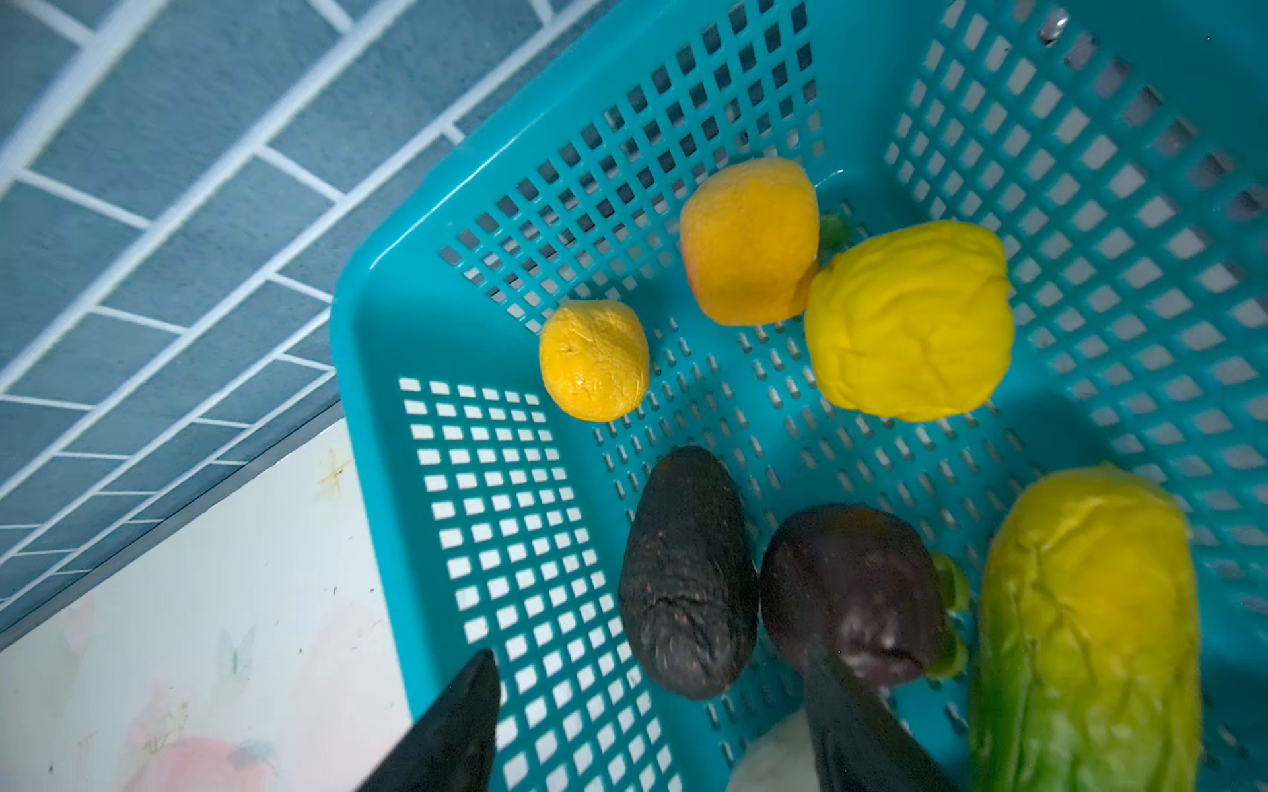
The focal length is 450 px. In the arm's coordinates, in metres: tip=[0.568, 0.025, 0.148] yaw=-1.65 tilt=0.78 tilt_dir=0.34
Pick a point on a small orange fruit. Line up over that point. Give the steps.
Small orange fruit: at (595, 360)
Spot straight below the gripper: (715, 606)
Error right in the image ~ -0.052 m
Error up in the image ~ 0.094 m
Image right, in the arm's axes = (cos(yaw), sin(yaw)) = (cos(-1.65), sin(-1.65)) = (-0.079, -0.997)
Image up, in the arm's axes = (-sin(yaw), cos(yaw)) = (0.997, -0.079)
Move = error right * image right + error up * image up = -0.052 * (-0.079, -0.997) + 0.094 * (0.997, -0.079) = (0.098, 0.044) m
Target = tip + move = (0.568, 0.025) + (0.098, 0.044) = (0.666, 0.069) m
Length of the move = sqrt(0.098**2 + 0.044**2) = 0.107 m
Already lined up (within 0.02 m)? 0.107 >= 0.02, so no
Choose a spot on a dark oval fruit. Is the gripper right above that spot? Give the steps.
Dark oval fruit: at (685, 573)
Spot straight below the gripper: (715, 606)
Error right in the image ~ -0.011 m
Error up in the image ~ 0.010 m
Image right, in the arm's axes = (cos(yaw), sin(yaw)) = (cos(-1.65), sin(-1.65)) = (-0.079, -0.997)
Image up, in the arm's axes = (-sin(yaw), cos(yaw)) = (0.997, -0.079)
Move = error right * image right + error up * image up = -0.011 * (-0.079, -0.997) + 0.010 * (0.997, -0.079) = (0.011, 0.010) m
Target = tip + move = (0.568, 0.025) + (0.011, 0.010) = (0.579, 0.035) m
Length of the move = sqrt(0.011**2 + 0.010**2) = 0.015 m
Lined up (within 0.02 m)? 0.015 < 0.02, so yes
